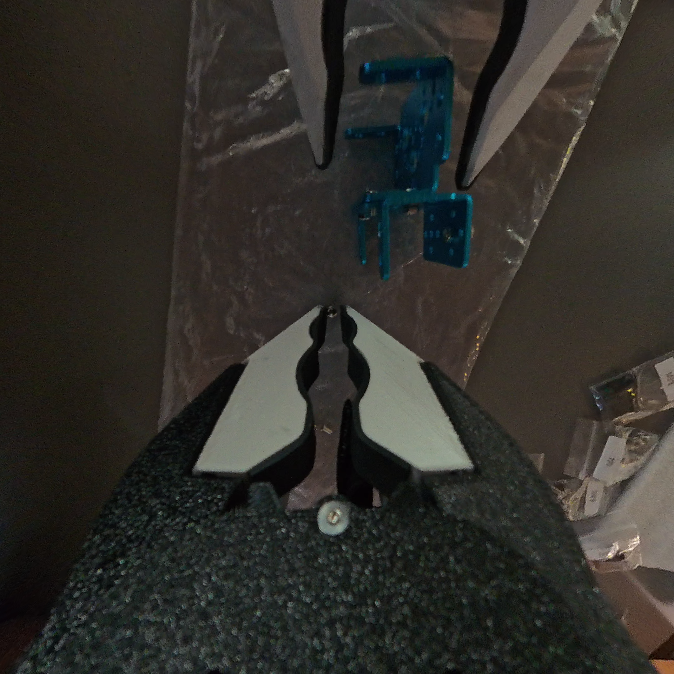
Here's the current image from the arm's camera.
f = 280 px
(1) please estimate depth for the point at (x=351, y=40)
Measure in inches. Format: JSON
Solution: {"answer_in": 4.7}
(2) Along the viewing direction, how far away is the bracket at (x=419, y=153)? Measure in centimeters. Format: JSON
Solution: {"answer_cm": 10.2}
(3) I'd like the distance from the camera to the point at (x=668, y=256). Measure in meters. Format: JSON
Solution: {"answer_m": 0.151}
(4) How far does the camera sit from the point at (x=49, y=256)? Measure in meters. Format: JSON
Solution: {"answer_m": 0.144}
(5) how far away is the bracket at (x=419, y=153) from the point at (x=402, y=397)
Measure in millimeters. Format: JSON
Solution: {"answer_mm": 87}
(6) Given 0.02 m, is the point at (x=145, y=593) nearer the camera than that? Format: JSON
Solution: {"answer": false}
